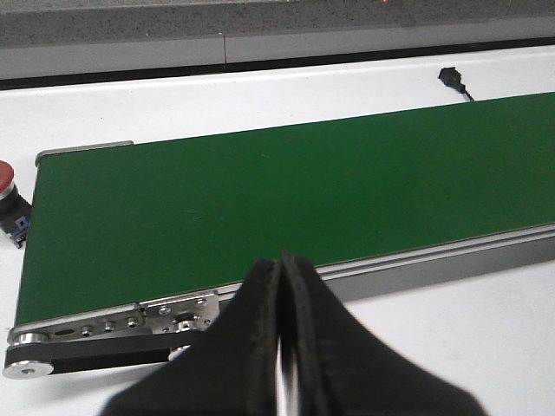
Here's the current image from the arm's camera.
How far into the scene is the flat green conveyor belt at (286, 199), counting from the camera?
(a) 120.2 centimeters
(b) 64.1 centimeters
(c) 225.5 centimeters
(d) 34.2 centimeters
d
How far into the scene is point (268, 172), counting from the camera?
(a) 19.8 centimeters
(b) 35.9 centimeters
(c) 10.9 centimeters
b
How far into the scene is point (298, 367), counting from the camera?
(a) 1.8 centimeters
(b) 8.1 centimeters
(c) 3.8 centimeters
b
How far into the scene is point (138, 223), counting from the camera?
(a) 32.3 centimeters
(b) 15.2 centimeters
a
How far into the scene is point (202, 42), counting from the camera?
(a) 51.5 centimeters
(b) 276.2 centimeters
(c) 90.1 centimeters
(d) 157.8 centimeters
a
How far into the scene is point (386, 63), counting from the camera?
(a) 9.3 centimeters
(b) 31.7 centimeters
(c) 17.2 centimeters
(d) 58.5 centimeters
d
